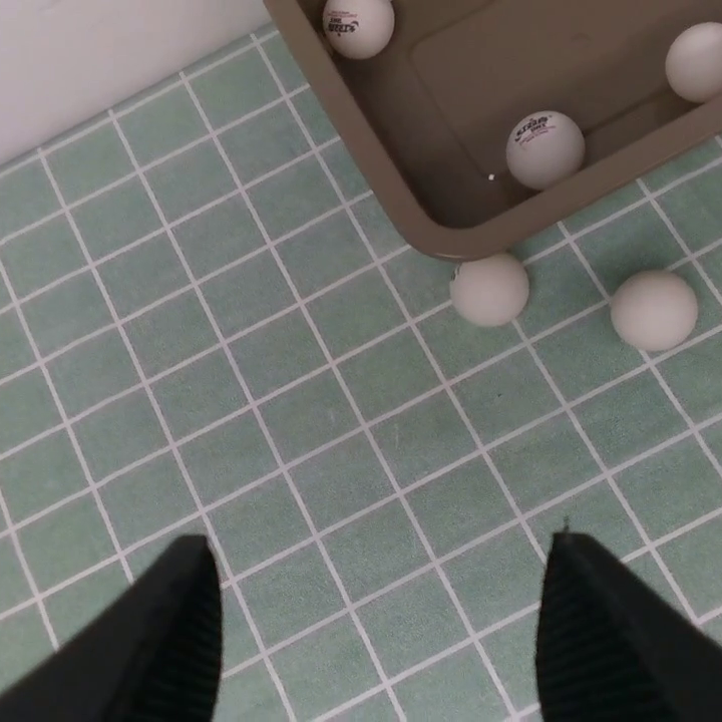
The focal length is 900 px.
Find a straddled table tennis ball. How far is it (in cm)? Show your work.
Position in the image: (655, 299)
Endpoints: (611, 310), (697, 310)
Span in the image = 697 - 611 = 86 px
True span ≈ 4.0 cm
Distance = focal length × true span / span in the image = 900 × 4.0 / 86 = 41.9 cm
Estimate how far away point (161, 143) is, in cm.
53.2
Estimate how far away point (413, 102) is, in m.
0.515
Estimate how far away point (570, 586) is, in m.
0.102
